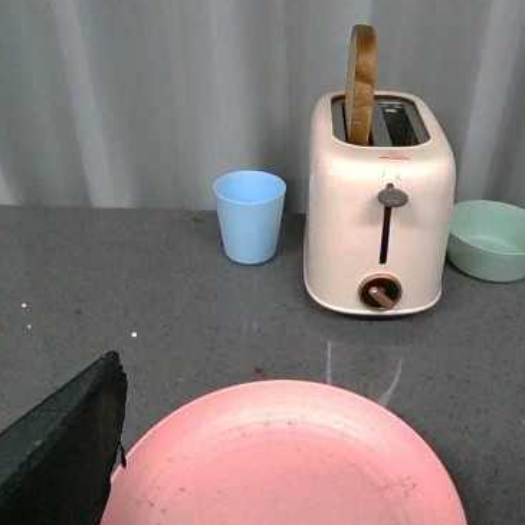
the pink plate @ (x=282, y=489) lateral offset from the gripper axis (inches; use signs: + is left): 1.1
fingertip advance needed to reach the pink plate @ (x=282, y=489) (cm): 18.8
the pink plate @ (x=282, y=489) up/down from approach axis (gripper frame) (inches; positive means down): 10.9
